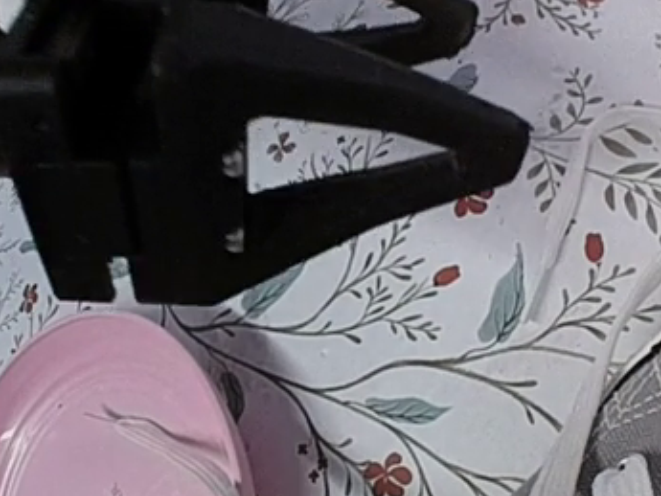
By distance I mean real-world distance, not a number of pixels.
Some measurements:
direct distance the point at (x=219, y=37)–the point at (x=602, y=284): 5.3 inches.
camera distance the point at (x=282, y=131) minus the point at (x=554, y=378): 4.0 inches.
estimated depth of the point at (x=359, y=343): 8.6 inches.
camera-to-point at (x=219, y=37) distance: 4.0 inches.
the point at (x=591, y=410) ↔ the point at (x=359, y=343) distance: 3.8 inches.
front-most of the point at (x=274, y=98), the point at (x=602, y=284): The point at (x=274, y=98).
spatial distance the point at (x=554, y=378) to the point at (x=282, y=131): 6.3 inches.
